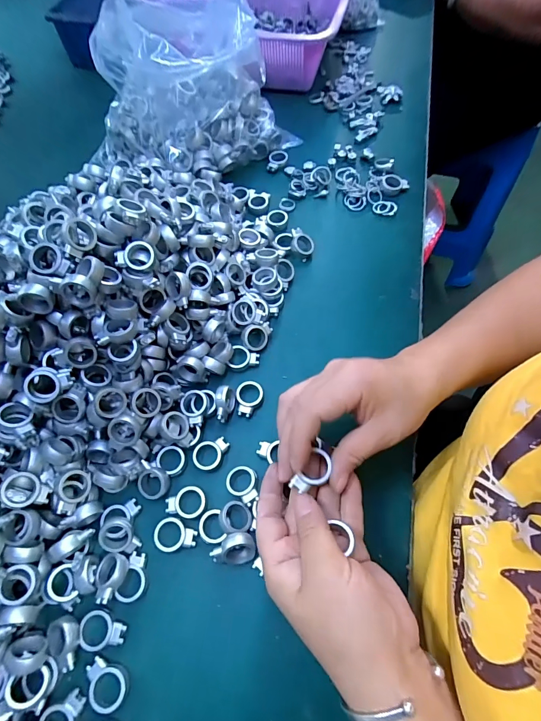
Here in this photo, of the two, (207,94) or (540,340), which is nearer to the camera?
(540,340)

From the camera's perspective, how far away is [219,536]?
28.1 centimetres

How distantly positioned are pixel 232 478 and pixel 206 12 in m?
0.537

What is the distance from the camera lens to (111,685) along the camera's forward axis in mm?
237

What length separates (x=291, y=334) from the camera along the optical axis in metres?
0.382

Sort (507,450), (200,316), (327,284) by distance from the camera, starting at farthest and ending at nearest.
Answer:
(327,284)
(200,316)
(507,450)

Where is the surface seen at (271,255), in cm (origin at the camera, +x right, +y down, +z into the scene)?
(0.0, -11.2, 38.8)

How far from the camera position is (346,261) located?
418 mm

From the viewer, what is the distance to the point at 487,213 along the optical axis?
42.97 inches

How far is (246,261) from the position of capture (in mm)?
381

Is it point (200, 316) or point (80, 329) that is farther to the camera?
point (200, 316)

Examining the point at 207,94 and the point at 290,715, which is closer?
the point at 290,715

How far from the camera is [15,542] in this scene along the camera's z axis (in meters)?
0.249

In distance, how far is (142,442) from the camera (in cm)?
30.5

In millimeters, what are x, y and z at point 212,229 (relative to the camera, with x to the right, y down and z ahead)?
(-58, -130, 359)

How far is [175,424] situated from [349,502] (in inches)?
6.35

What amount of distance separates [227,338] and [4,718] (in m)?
0.324

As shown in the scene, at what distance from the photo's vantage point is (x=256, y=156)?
494 millimetres

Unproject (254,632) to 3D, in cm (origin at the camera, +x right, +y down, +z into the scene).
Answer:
(-1.2, 20.6, 26.2)

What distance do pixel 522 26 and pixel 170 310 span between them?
0.702 metres

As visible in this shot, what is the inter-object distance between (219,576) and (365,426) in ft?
0.546

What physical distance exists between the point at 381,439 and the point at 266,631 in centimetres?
17.1

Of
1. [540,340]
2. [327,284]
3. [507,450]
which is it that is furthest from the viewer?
[327,284]
